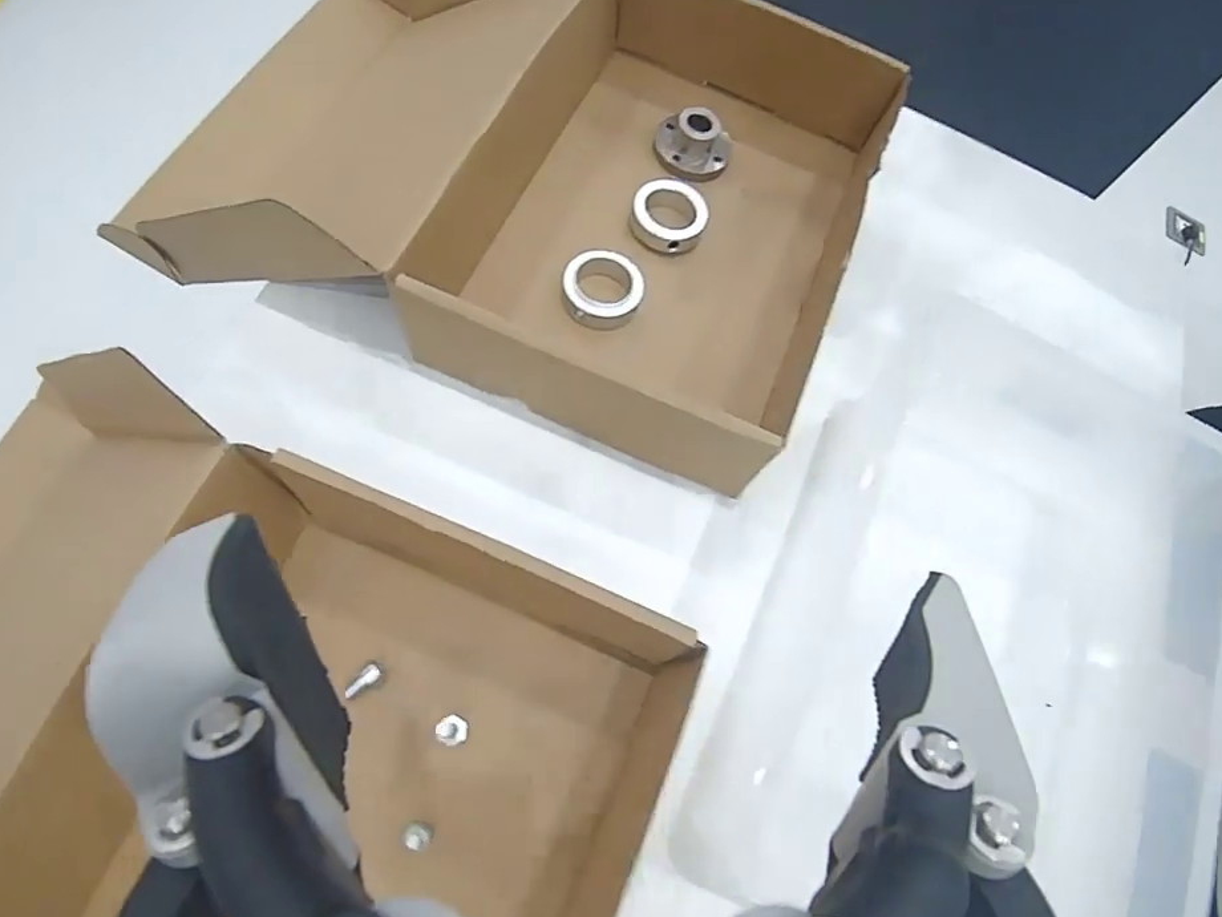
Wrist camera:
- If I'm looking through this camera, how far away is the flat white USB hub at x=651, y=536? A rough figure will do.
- I don't see the flat white USB hub anywhere in the frame.
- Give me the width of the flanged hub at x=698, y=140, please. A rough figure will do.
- Approximately 5 centimetres.
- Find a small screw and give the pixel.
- x=361, y=678
